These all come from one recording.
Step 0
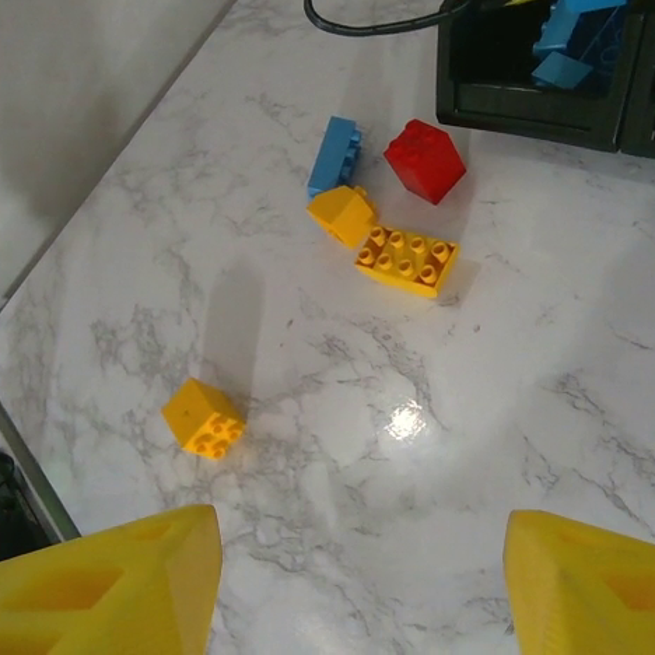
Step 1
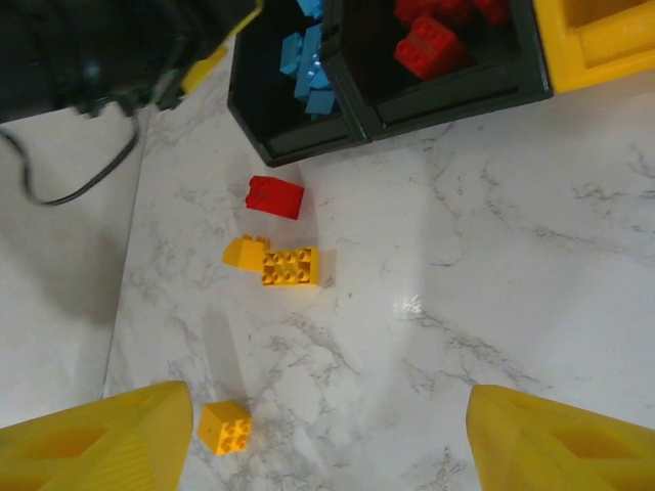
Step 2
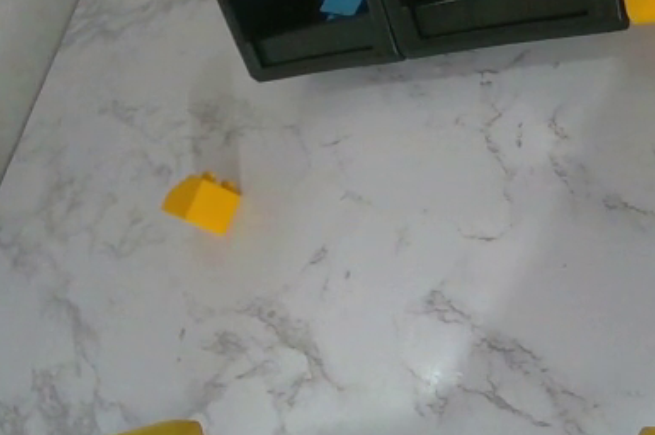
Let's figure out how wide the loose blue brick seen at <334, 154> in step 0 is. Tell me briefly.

Just about 27mm.

